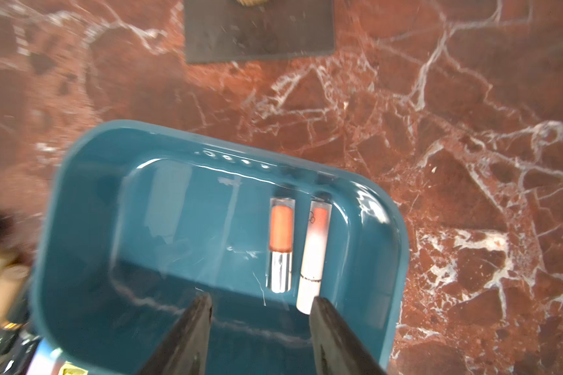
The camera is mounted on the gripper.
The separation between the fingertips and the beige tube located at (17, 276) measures 251 mm.
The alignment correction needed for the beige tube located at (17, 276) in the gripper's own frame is 225 mm left and 78 mm down.
